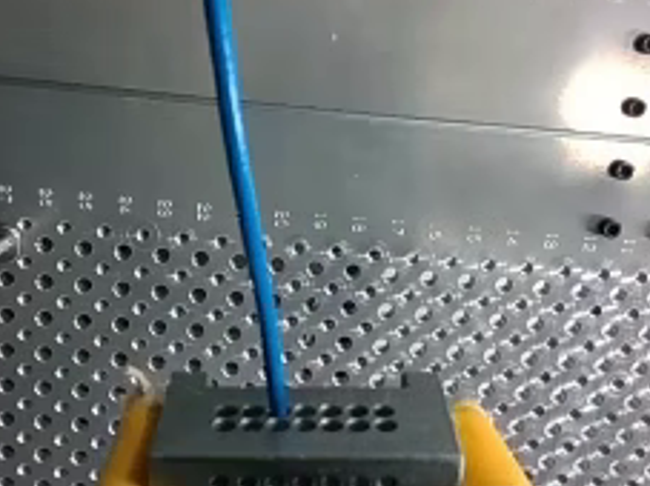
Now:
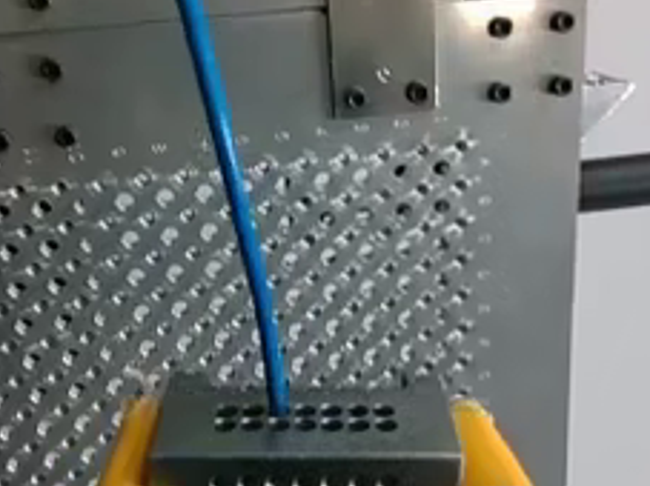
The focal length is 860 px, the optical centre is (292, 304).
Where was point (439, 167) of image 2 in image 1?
out of view
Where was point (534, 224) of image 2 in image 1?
out of view
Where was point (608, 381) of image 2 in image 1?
out of view
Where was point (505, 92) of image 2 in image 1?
out of view
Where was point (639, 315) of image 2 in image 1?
out of view
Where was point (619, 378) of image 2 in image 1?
out of view
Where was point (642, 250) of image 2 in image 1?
out of view
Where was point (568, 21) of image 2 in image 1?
out of view
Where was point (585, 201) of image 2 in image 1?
out of view
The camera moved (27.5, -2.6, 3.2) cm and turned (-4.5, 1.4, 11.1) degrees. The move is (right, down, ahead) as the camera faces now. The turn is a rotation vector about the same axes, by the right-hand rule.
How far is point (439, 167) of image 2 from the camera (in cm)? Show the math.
Same point in image 1: out of view, so can't triangulate
Depth ~ 44.0 cm
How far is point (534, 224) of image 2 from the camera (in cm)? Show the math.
Same point in image 1: out of view, so can't triangulate
Depth ~ 45.0 cm
